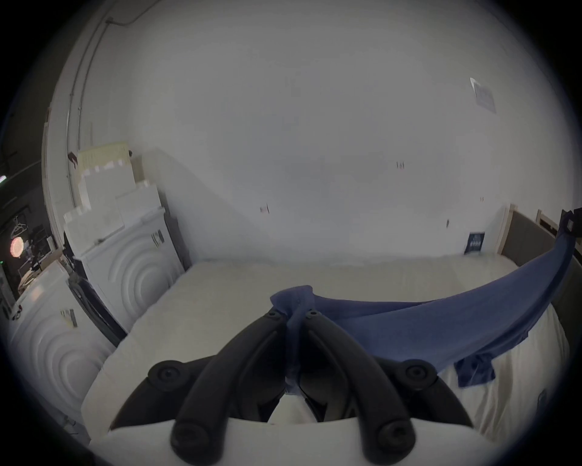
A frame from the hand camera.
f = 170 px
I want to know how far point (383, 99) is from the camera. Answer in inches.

20.5 in

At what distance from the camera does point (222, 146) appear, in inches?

28.9 in

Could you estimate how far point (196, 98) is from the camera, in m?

0.634 m

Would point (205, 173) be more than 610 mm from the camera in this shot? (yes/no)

Yes

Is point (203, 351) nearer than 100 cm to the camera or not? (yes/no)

Yes

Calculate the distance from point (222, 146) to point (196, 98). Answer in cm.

34.6 cm

